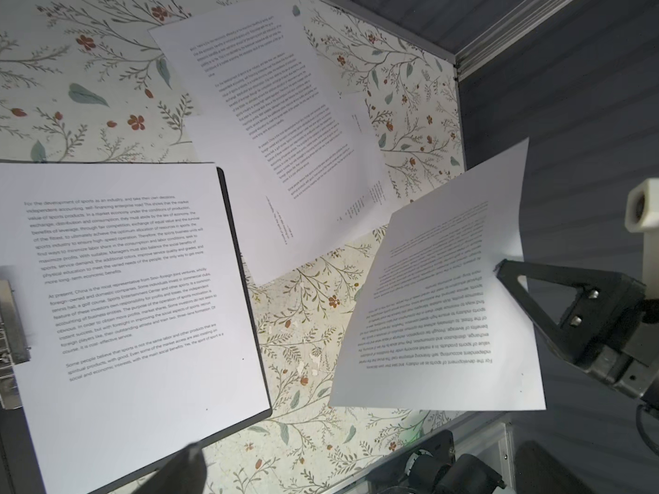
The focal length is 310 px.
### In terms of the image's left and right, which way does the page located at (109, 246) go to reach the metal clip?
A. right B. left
B

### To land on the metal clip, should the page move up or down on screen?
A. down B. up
A

